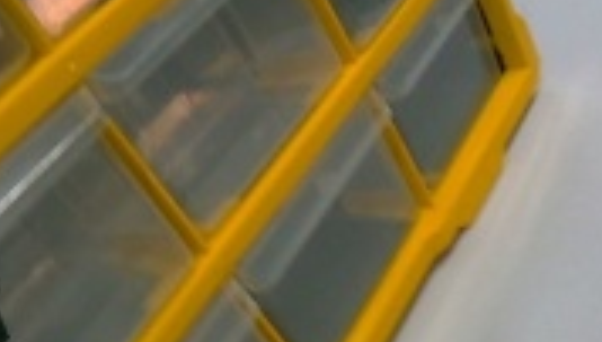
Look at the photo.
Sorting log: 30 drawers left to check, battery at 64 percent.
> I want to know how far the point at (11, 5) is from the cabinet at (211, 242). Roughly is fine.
Around 114 mm, point to point.
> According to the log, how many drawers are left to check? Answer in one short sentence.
There are 30 drawers left to check.
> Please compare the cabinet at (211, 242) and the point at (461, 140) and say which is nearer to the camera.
The cabinet at (211, 242) is nearer the lens.
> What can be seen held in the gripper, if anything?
Nothing visible
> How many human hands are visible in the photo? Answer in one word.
Zero
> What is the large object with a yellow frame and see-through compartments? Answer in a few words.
A small-parts drawer cabinet
